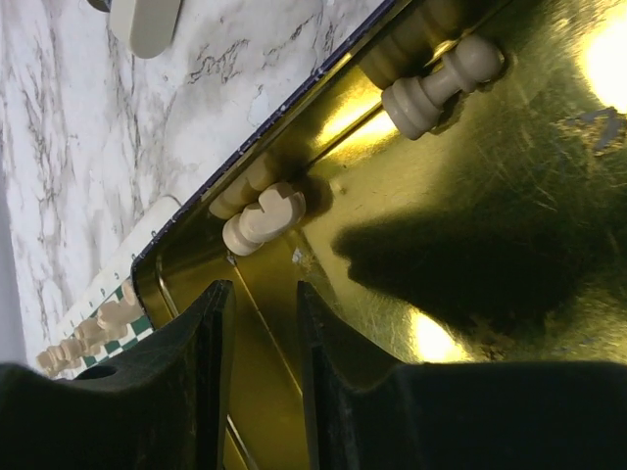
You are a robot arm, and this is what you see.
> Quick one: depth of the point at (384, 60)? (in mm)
104 mm
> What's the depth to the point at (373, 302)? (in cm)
16 cm
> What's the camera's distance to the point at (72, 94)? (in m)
0.26 m
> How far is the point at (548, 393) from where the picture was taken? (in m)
0.03 m
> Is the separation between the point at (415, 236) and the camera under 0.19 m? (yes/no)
yes
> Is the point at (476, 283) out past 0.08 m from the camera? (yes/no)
yes
